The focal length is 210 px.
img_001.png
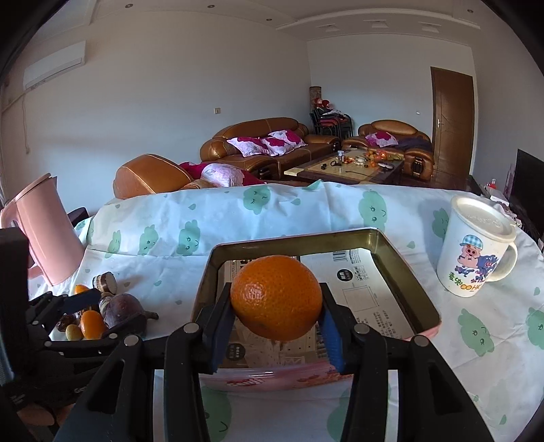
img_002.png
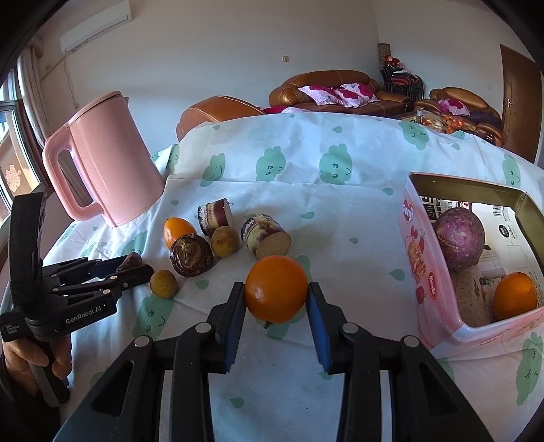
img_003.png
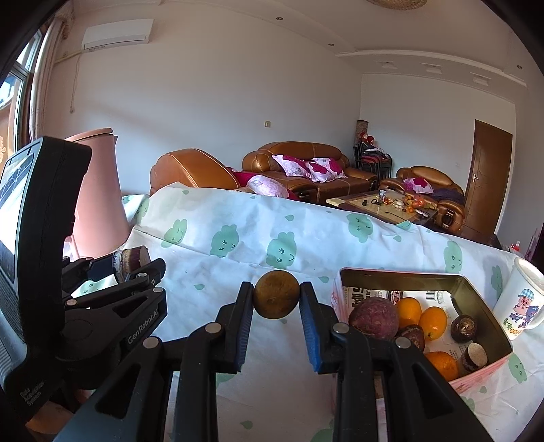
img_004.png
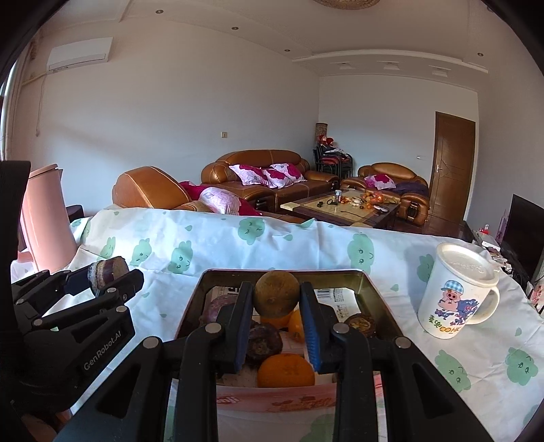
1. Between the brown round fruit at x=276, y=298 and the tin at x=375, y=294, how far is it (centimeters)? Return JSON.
{"answer_cm": 15.3}
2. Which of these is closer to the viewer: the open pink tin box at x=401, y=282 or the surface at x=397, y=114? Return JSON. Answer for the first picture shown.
{"answer": "open pink tin box at x=401, y=282"}
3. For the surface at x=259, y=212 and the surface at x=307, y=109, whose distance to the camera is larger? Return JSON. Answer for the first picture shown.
{"answer": "surface at x=307, y=109"}
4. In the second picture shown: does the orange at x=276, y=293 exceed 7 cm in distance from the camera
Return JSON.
{"answer": true}
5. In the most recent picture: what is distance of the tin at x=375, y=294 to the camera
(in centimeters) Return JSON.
{"answer_cm": 20.6}
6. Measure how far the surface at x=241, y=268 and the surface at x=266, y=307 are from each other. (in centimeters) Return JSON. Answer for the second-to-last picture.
{"answer_cm": 17.4}
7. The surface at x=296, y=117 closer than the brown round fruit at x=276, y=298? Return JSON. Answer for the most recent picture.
{"answer": false}
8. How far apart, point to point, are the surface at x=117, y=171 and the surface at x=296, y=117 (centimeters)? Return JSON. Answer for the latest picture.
{"answer_cm": 326.9}
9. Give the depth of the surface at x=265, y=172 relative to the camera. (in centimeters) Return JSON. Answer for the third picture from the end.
{"answer_cm": 28.4}
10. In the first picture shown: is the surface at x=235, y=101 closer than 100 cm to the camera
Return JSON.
{"answer": false}
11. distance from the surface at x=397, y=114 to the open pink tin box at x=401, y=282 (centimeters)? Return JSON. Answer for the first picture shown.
{"answer_cm": 424.9}
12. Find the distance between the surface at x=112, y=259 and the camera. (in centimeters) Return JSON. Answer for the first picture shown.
{"answer_cm": 30.1}
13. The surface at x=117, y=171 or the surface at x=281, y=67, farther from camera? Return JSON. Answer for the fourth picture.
{"answer": "surface at x=281, y=67"}
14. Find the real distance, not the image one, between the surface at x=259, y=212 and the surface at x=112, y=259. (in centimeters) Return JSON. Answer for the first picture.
{"answer_cm": 29.1}
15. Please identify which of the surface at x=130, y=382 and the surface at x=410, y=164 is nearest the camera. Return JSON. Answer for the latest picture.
{"answer": "surface at x=130, y=382"}
